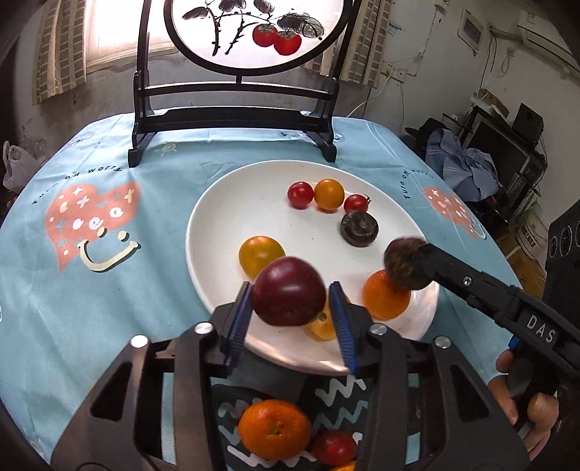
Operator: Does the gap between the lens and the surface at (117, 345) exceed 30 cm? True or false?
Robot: False.
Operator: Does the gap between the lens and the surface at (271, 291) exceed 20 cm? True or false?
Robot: False.
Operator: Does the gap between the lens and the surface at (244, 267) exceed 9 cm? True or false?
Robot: True.
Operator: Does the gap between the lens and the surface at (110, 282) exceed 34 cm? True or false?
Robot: False.
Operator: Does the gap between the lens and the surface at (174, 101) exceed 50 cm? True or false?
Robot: True.
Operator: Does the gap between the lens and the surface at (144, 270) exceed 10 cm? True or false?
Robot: True.
